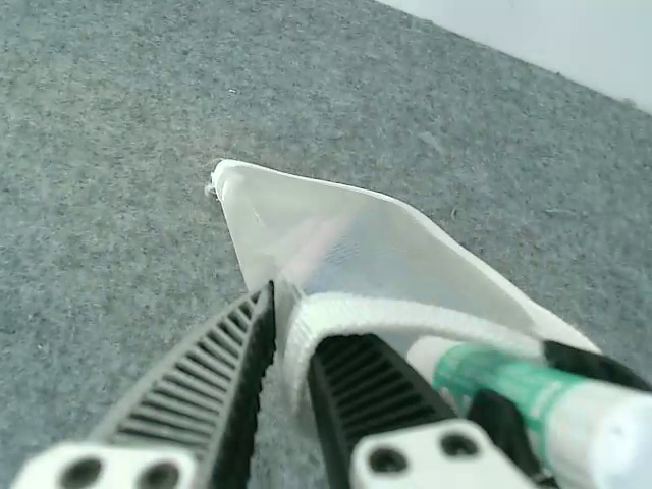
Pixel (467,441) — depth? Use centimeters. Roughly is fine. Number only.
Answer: 8
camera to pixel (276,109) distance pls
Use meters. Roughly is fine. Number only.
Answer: 0.39
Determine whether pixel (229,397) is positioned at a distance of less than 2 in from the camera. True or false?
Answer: false
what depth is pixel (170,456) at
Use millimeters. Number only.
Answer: 70
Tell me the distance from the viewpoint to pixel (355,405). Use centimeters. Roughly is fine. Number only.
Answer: 9
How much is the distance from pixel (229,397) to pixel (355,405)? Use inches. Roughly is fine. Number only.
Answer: 1
